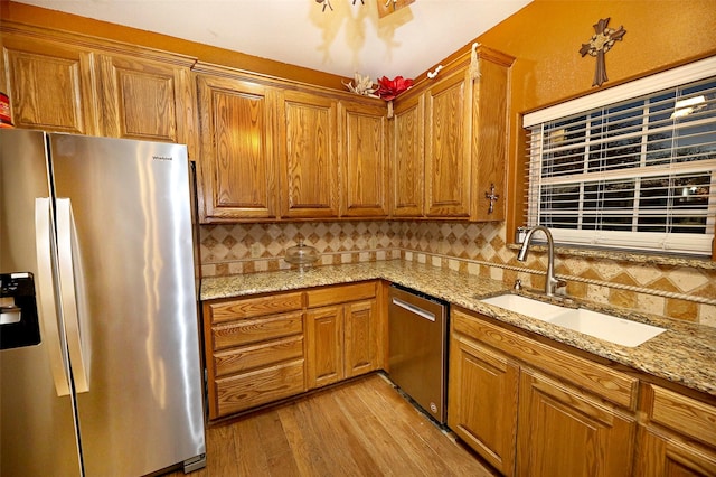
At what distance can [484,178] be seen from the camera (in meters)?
1.86

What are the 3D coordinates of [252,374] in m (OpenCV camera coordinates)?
(-0.70, 0.90, 1.92)

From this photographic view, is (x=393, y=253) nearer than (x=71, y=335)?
No

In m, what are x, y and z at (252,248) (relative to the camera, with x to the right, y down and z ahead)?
(-0.88, 0.08, 2.41)

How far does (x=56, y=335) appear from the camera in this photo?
46.9 inches

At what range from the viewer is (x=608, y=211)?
5.19 feet

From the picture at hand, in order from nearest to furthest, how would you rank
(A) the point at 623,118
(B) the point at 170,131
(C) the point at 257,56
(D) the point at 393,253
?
(A) the point at 623,118 → (B) the point at 170,131 → (C) the point at 257,56 → (D) the point at 393,253

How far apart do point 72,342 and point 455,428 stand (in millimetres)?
1953

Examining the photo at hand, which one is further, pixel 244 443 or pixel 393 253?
pixel 393 253

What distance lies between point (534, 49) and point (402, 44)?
877 mm

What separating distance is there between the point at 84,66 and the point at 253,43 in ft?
3.36

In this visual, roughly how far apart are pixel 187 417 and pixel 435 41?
2.85 meters

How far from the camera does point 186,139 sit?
1.82 metres

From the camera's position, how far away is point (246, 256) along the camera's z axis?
94.1 inches

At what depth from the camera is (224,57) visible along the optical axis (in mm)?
2170

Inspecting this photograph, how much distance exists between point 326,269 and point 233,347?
968 mm

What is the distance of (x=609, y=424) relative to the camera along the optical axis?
3.29ft

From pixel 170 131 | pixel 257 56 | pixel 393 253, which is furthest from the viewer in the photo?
pixel 393 253

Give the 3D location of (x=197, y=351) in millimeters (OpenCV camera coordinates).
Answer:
(-846, 593, 1522)

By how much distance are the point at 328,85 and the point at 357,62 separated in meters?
0.33

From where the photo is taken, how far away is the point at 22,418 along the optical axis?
1.22 meters

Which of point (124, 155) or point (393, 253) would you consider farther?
point (393, 253)

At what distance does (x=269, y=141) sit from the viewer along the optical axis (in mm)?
2109
